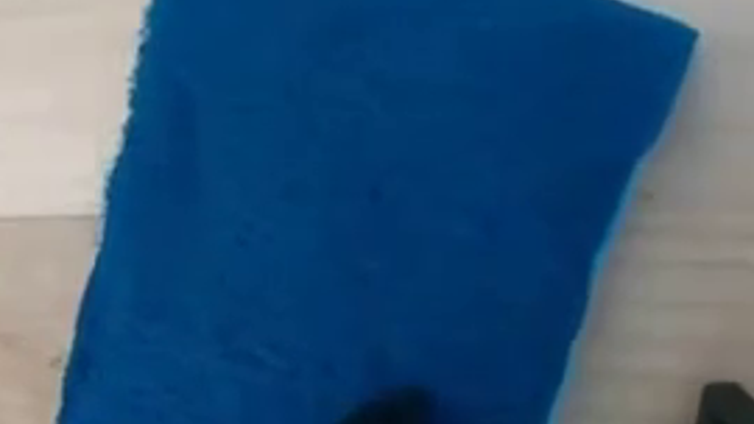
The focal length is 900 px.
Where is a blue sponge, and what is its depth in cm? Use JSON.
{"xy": [400, 99], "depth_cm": 9.5}
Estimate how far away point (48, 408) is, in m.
0.117
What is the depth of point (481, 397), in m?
0.099
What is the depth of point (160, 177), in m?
0.103
